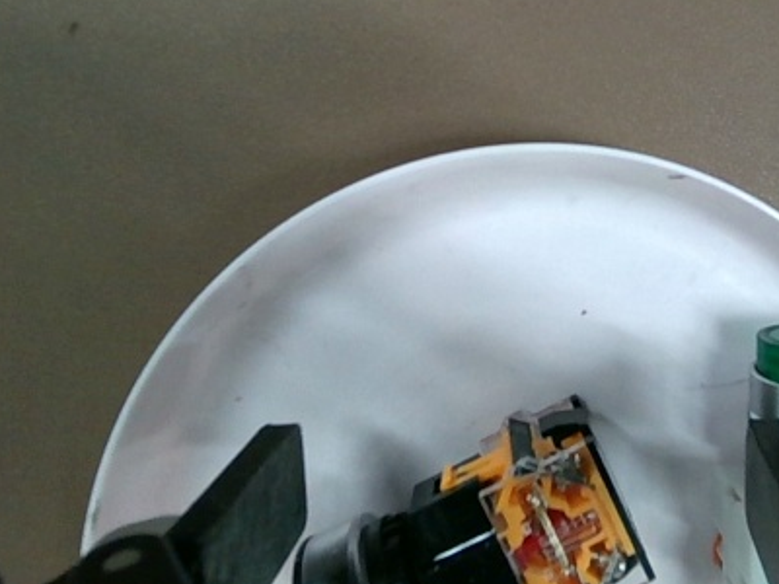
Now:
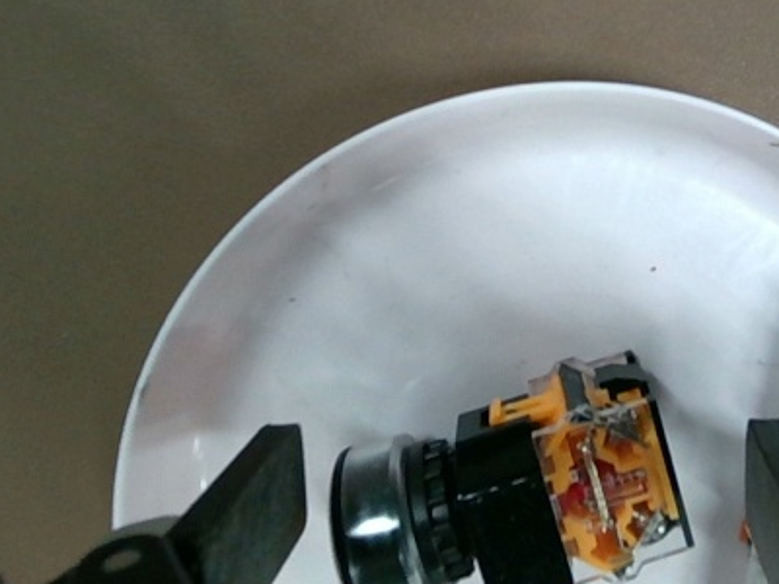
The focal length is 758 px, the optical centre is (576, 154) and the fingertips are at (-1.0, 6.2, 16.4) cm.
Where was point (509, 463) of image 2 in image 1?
[462, 527]
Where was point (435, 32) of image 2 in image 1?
[339, 120]
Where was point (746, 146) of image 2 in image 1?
[650, 183]
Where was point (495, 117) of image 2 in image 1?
[404, 193]
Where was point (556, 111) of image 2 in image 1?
[462, 179]
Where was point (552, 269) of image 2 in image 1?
[486, 328]
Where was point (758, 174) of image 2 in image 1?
[669, 206]
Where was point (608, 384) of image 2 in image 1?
[551, 432]
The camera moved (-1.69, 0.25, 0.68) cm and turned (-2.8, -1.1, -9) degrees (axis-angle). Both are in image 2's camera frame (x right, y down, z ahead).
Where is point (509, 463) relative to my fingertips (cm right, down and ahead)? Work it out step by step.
In image 1: (462, 527)
Lens distortion: small
With the camera's turn undone = (462, 527) rotated by (2.8, 1.1, 9) degrees = (426, 461)
Disparity in x = 426 − 509 = -83 px
Pixels from centre = 426 − 576 = -150 px
Depth = (focal length × move right − pixels from centre × move ahead) ÷ disparity = (758 × (-1.69) − (-150) × 0.68) ÷ (-83) = (-1281.02 − (-102)) ÷ (-83) = -1179.02 ÷ (-83) = 14.2 cm
Right of the camera = (x − centre x) × depth ÷ focal length = (509 − 576) × 14.2 ÷ 758 = -1.3 cm
Down from the camera = (y − centre y) × depth ÷ focal length = (463 − 154) × 14.2 ÷ 758 = 5.8 cm
Offset = (right, down, depth) − fingertips = (-1.3, 5.8, 14.2) − (-1.0, 6.2, 16.4) = (-0.3, -0.4, -2.2) cm
Would the fingertips close on that exact spot? yes
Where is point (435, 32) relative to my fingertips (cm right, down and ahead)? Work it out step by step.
In image 1: (339, 120)
Lens distortion: small
With the camera's turn undone = (339, 120) rotated by (2.8, 1.1, 9) degrees = (365, 48)
Disparity in x = 365 − 435 = -70 px
Pixels from centre = 365 − 576 = -211 px
Depth = (focal length × move right − pixels from centre × move ahead) ÷ disparity = (758 × (-1.69) − (-211) × 0.68) ÷ (-70) = (-1281.02 − (-143.48)) ÷ (-70) = -1137.54 ÷ (-70) = 16.3 cm
Right of the camera = (x − centre x) × depth ÷ focal length = (435 − 576) × 16.3 ÷ 758 = -3.0 cm
Down from the camera = (y − centre y) × depth ÷ focal length = (32 − 154) × 16.3 ÷ 758 = -2.6 cm
Offset = (right, down, depth) − fingertips = (-3.0, -2.6, 16.3) − (-1.0, 6.2, 16.4) = (-2.0, -8.8, -0.1) cm
Would the fingertips close on that exact spot? no
